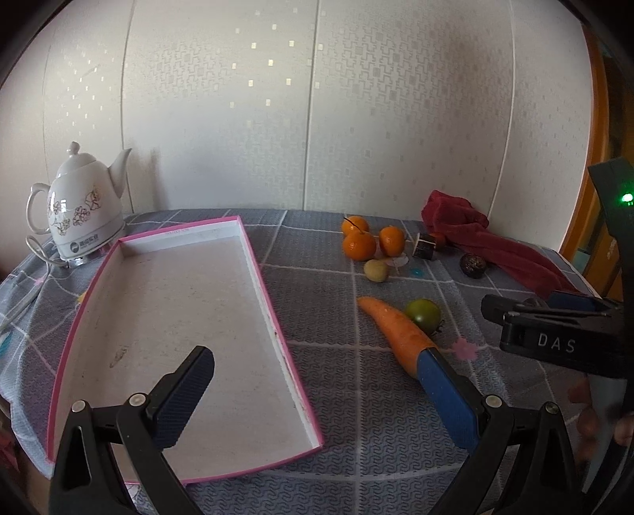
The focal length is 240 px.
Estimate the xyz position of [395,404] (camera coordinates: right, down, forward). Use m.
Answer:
(0.057, 0.092, 0.150)

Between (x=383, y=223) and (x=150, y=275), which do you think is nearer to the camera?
(x=150, y=275)

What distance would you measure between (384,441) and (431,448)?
3.5cm

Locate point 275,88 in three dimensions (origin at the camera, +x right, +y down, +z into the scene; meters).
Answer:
(-0.065, -0.308, 0.309)

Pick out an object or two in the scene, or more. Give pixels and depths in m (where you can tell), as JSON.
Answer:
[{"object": "carrot", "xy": [396, 333], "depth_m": 0.180}, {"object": "white teapot", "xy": [85, 210]}, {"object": "pink-rimmed white tray", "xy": [250, 259], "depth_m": 0.253}]

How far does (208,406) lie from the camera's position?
5.42 inches

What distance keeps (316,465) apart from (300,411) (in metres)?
0.039

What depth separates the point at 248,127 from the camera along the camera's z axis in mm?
349

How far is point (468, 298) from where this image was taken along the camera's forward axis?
25.2 centimetres

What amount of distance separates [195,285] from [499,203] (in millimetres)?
584

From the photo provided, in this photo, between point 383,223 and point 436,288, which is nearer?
point 436,288

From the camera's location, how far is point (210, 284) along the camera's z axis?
0.797ft

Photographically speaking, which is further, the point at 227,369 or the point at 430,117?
the point at 430,117

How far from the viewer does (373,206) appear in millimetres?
432

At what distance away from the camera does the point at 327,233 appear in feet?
1.178

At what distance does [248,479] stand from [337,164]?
0.432m

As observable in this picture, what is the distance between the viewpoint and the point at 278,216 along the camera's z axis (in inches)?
15.65

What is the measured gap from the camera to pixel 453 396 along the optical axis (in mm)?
69
